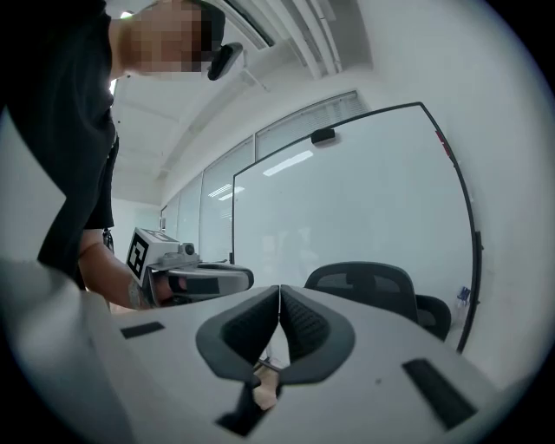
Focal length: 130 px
Input: How far away does the point at (364, 277) sit from the point where this was shot, in m?
Output: roughly 0.32 m
Input: I'm wondering how far the point at (359, 217) is from the point at (238, 163). Measure in m.
Output: roughly 1.44 m
Input: Between the point at (359, 217) and the point at (175, 191), which is at greater depth?
Output: the point at (175, 191)
Input: Is the point at (186, 178) nearer the camera than the point at (293, 127) is?
Output: nope
Input: Tell me if the point at (225, 138) is beyond 4 m from the camera.
Output: nope
Input: Estimate how far from the lens the point at (238, 163) is. Measure in m.
Output: roughly 1.45 m
